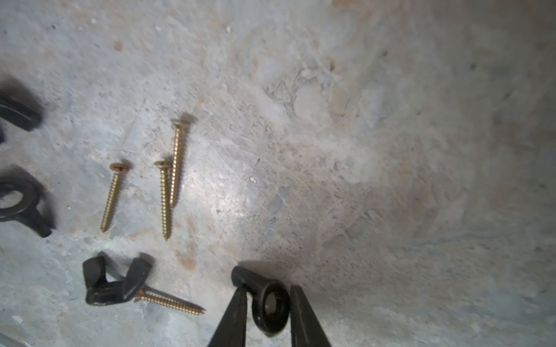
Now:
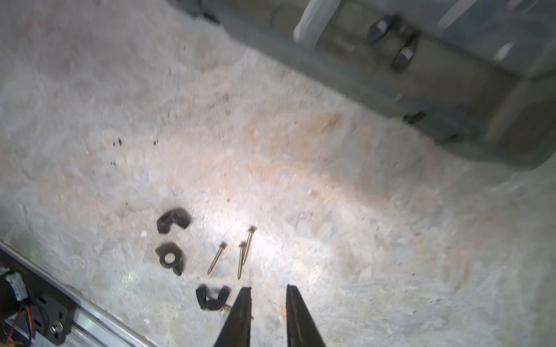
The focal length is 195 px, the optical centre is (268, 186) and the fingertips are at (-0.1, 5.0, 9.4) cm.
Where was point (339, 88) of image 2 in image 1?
out of view
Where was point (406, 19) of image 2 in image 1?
out of view
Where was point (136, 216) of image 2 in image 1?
out of view
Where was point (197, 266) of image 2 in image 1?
[82, 217]
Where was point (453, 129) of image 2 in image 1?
out of view
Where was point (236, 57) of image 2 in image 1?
out of view
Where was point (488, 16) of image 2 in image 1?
out of view
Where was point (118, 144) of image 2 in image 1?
out of view
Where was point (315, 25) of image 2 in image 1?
out of view
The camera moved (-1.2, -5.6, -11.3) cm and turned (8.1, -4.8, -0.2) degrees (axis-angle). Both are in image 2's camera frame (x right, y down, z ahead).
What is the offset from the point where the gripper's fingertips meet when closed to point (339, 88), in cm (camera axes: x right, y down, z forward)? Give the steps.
Match in image 1: out of view, so can't triangulate
Estimated depth ~ 15.6 cm
Right of the camera ~ 5.7 cm
Down from the camera ~ -7.4 cm
From the fingertips = (right, down, depth) - fingertips = (5.7, -7.4, 15.6) - (-0.1, 5.0, 9.4) = (5.8, -12.4, 6.2) cm
Is that point where the fingertips would close? no
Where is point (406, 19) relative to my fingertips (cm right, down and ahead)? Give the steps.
Match in image 1: out of view, so can't triangulate
Estimated depth ~ 14.4 cm
Right of the camera ~ 10.2 cm
Down from the camera ~ -11.6 cm
From the fingertips = (right, down, depth) - fingertips = (10.2, -11.6, 14.4) - (-0.1, 5.0, 9.4) = (10.3, -16.6, 5.0) cm
Is that point where the fingertips would close? no
